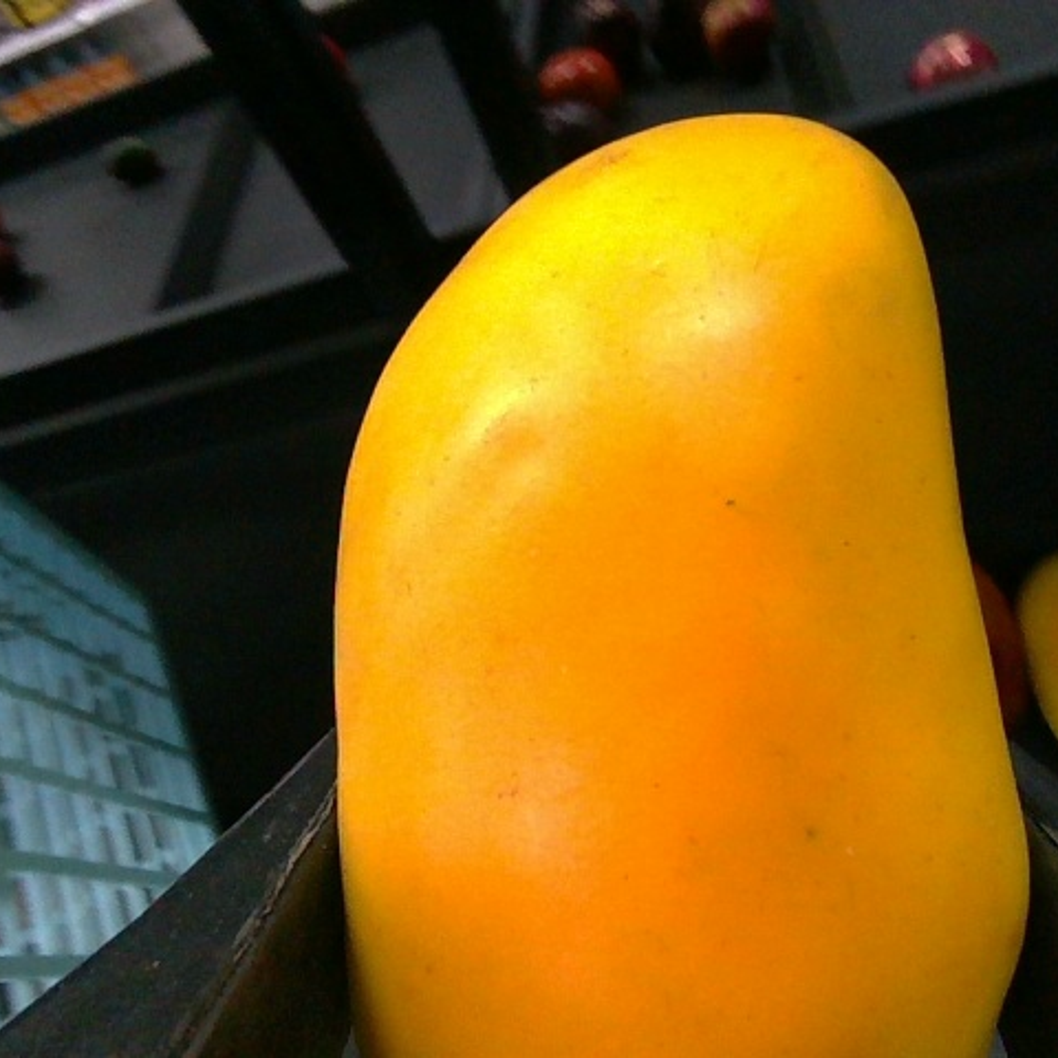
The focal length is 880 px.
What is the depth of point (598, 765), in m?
0.063
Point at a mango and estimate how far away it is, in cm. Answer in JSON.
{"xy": [662, 640], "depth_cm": 6.3}
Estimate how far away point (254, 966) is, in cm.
6.4
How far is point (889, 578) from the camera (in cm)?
6.8
